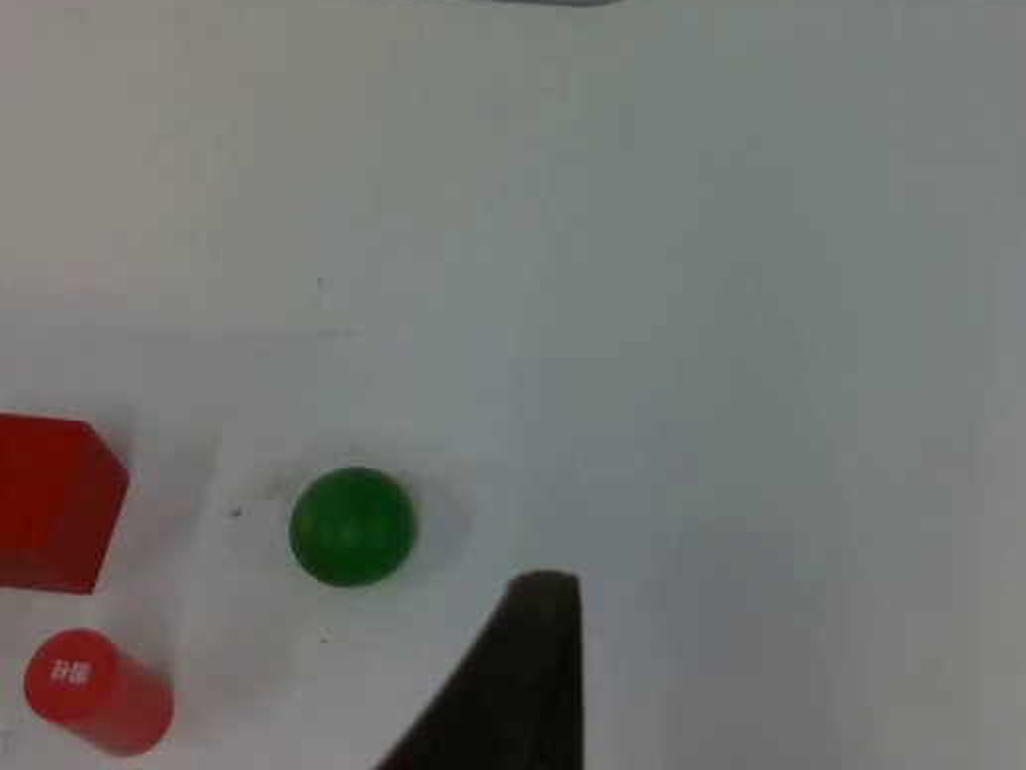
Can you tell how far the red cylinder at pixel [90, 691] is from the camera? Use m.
I'd estimate 0.378 m.

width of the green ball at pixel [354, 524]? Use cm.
Somewhere near 4.6 cm.

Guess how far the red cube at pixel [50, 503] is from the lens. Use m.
Around 0.421 m.

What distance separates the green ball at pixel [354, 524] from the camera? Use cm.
Its depth is about 43.3 cm.

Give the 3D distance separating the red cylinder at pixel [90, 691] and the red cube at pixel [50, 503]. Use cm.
Around 7.5 cm.

